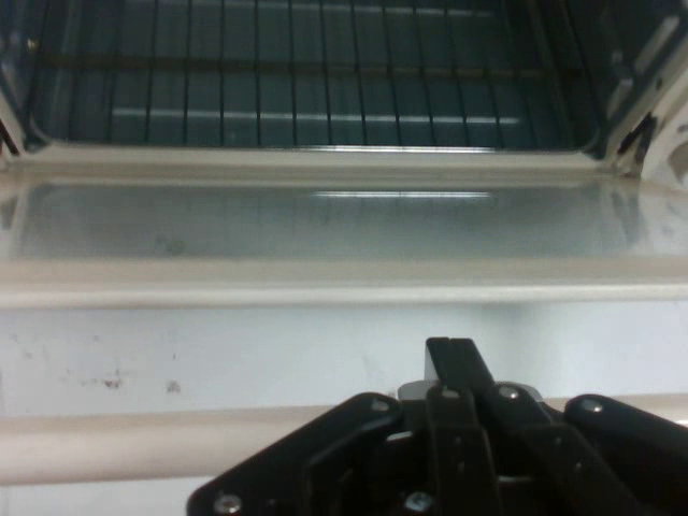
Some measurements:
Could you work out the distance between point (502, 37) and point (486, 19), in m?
0.020 m
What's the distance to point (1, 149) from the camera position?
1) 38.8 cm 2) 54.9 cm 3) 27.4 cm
1)
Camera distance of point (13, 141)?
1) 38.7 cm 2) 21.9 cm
1)
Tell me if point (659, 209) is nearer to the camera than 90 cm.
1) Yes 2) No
1)
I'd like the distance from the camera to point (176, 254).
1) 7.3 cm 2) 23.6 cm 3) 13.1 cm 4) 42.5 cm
4)
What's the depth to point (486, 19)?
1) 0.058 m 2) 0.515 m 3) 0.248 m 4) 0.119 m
2)
